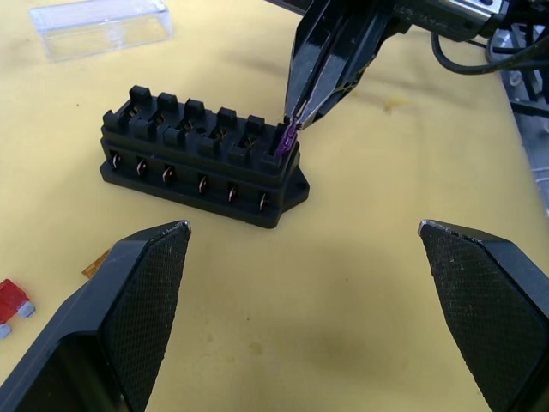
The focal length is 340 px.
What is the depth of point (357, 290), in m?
0.146
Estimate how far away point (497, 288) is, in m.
0.068
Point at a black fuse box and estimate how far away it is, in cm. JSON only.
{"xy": [190, 154], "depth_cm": 15.9}
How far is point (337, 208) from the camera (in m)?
0.178
